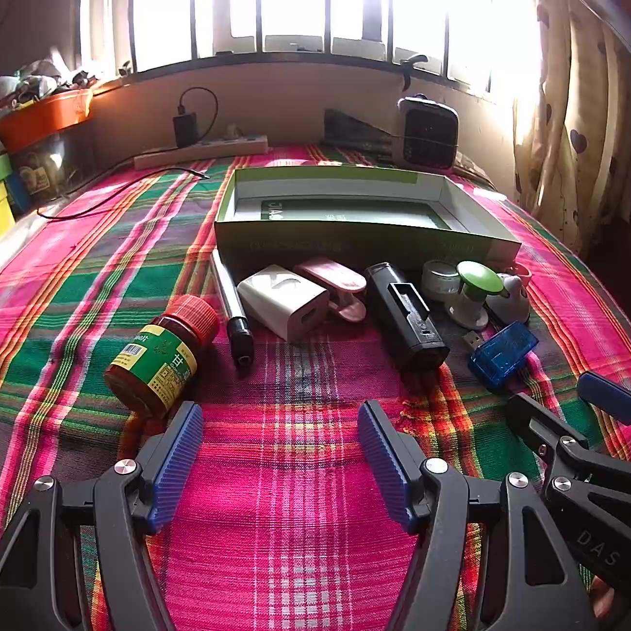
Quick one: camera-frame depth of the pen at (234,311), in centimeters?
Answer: 14.1 cm
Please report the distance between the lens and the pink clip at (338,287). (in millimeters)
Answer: 151 mm
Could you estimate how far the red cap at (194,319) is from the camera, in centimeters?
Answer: 13.2 cm
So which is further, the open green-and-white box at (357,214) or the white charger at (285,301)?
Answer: the open green-and-white box
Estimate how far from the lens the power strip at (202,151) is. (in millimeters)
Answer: 465 mm
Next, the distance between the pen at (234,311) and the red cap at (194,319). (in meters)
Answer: 0.019 m
